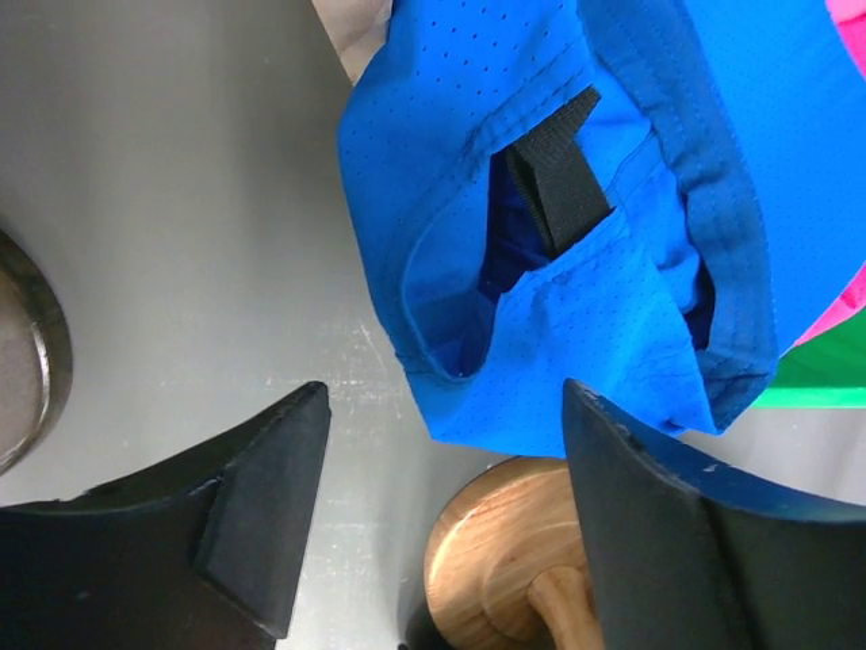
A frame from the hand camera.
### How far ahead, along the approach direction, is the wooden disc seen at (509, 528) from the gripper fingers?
around 0.024 m

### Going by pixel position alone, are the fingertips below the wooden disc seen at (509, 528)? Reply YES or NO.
NO

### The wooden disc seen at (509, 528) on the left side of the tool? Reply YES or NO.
NO

